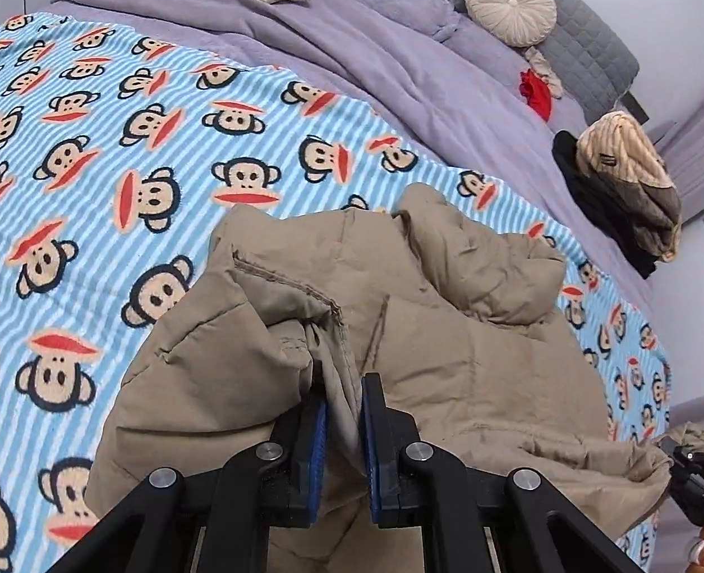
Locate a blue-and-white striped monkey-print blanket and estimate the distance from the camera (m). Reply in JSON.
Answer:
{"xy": [61, 180], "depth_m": 0.257}

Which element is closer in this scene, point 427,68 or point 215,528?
point 215,528

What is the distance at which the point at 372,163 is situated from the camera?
0.436m

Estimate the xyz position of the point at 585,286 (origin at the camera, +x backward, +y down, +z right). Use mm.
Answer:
(-533, -2, 430)

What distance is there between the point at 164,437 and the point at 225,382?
0.104 feet

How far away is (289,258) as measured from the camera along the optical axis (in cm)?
27.5

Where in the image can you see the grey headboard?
(594, 40)

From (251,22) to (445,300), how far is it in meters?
0.585

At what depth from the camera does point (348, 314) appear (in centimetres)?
28.2

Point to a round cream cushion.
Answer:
[510,5]

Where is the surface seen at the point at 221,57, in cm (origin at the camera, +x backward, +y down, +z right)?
(-44.3, -37.3, -20.8)

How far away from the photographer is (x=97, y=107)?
12.09 inches

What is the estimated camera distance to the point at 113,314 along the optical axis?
0.242m

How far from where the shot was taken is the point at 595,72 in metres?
1.041

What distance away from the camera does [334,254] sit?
29.6 centimetres

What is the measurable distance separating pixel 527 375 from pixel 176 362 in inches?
13.13

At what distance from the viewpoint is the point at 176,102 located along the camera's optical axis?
35.5 cm

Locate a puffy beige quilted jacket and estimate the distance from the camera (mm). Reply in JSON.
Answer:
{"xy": [454, 360], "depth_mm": 293}

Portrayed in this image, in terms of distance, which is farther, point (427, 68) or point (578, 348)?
point (427, 68)

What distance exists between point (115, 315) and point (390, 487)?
273 mm

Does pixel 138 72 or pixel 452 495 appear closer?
pixel 452 495
